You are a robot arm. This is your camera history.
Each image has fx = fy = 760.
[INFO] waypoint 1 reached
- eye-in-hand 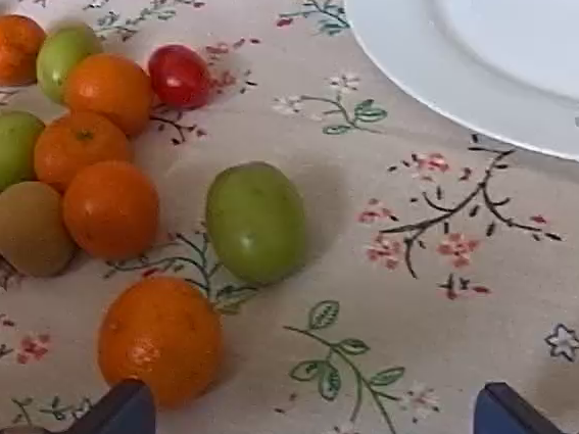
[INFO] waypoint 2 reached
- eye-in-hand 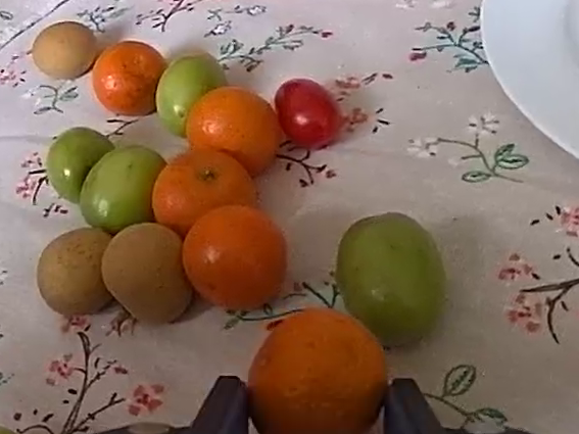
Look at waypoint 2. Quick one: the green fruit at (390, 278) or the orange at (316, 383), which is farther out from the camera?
the green fruit
